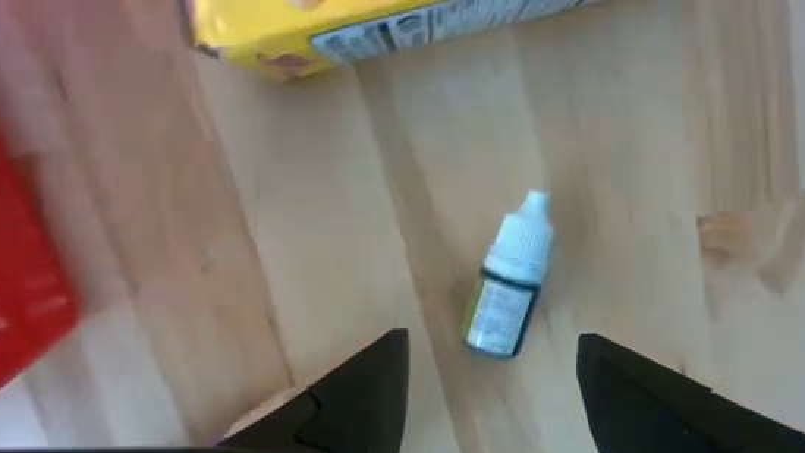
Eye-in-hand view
[request] What's the actual width across the bottle at column 513, row 270?
[reply] 0.017 metres
[request] Estimate the actual length of the bottle at column 513, row 270.
a. 0.093 metres
b. 0.178 metres
c. 0.049 metres
d. 0.026 metres
[reply] c
[request] How far is the bottle at column 513, row 270 from me, looking through this camera?
a. 0.133 metres
b. 0.276 metres
c. 0.574 metres
[reply] a
